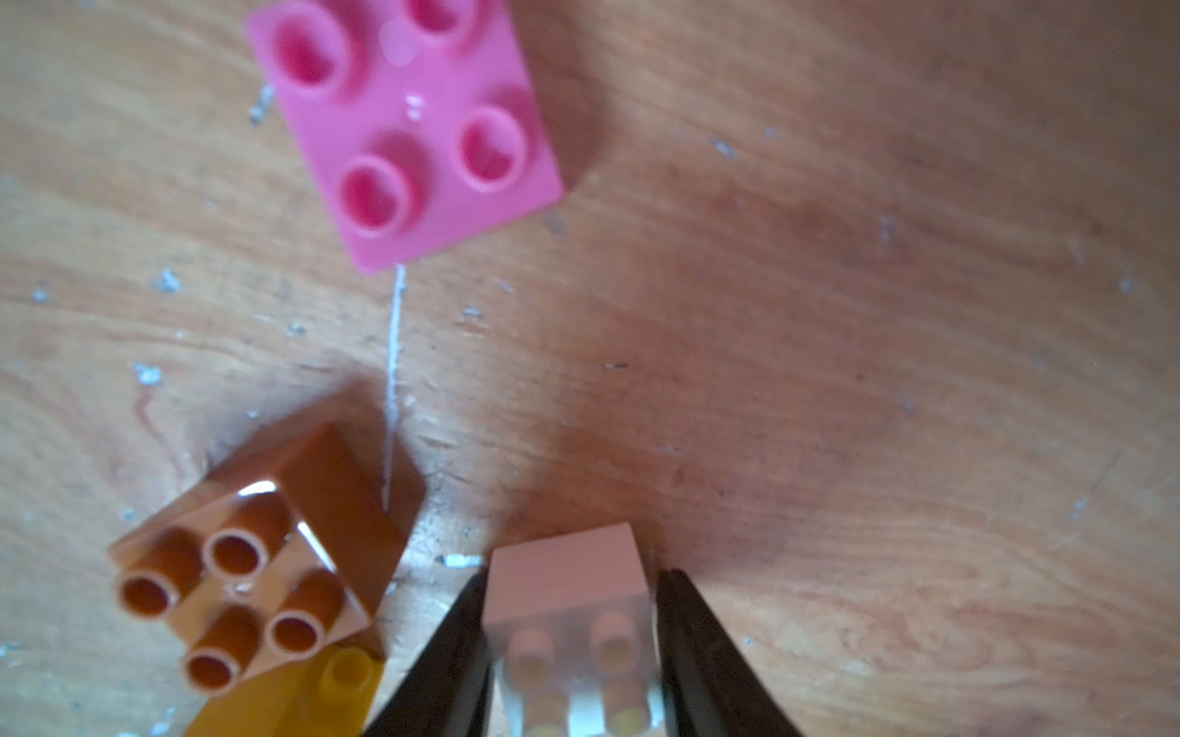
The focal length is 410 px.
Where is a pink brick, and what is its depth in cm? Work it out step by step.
Location: (403, 88)
Edge pixels: (299, 148), (525, 63)
Span in pixels = sqrt((525 - 299)^2 + (148 - 63)^2) = 241 px
Real span ≈ 3.2 cm
Depth = focal length * real span / span in pixels = 410 * 3.2 / 241 = 5.4 cm
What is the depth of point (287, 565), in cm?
7.1
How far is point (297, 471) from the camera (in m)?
0.073
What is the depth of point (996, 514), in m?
0.104
